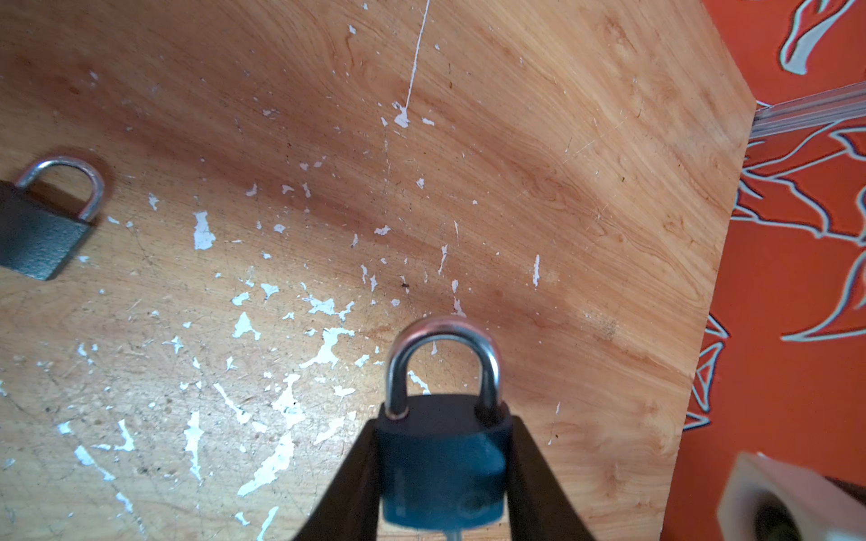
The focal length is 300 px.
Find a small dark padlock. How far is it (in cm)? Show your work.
Location: (443, 436)
Edges: (378, 416), (511, 430)
Apparent size = sqrt((511 - 378)^2 + (430 - 416)^2) = 134 px
Physical size ≈ 3.7 cm
Depth = focal length * physical size / apparent size = 300 * 3.7 / 134 = 8.3 cm
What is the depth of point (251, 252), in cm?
17.9
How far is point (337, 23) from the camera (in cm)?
19.4
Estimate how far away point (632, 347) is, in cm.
37.7
